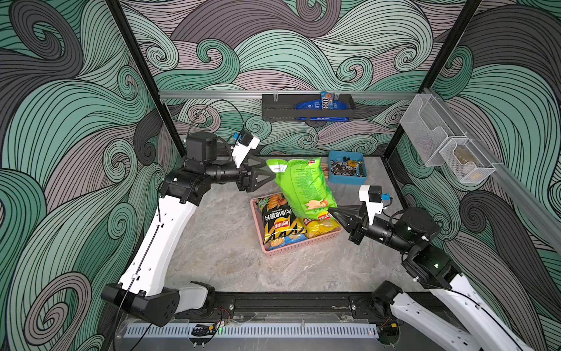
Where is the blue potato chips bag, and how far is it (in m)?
(290, 240), 0.860 m
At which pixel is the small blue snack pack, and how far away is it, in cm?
(327, 98), 92.5 cm
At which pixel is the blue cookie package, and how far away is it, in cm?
(312, 104), 94.7 cm
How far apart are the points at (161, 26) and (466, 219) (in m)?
1.310
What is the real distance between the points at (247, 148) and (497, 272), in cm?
84.7
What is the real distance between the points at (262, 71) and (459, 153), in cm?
78.9
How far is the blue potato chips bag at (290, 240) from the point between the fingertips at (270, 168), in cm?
38.8
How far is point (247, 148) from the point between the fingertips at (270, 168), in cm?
10.9
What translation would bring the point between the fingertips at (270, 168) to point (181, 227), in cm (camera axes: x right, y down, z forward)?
-17.9, 12.5, -16.7
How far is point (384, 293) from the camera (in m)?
0.656
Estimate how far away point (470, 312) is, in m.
0.415
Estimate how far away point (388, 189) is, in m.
1.086
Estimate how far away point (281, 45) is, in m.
0.832
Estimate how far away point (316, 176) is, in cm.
50.9
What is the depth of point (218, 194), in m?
1.070
